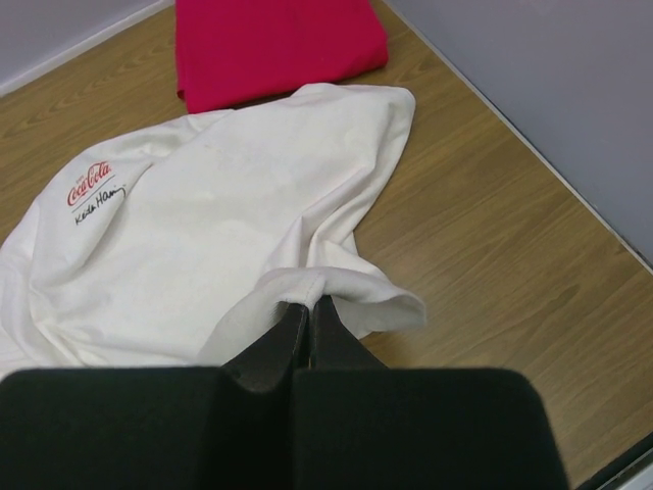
What distance is the point at (611, 137) from the camera at?
1. 51.3 inches 2. 27.0 inches 3. 14.2 inches
3
Please determine whether the point at (217, 197) is closer to the camera than the point at (43, 58).
1. Yes 2. No
1
What distance separates the point at (43, 58) from the point at (611, 137)?
1. 16.7 inches 2. 26.8 inches
2
From this vantage point, how far off is the point at (421, 360)?
1. 5.1 inches 2. 14.1 inches 3. 8.4 inches
2
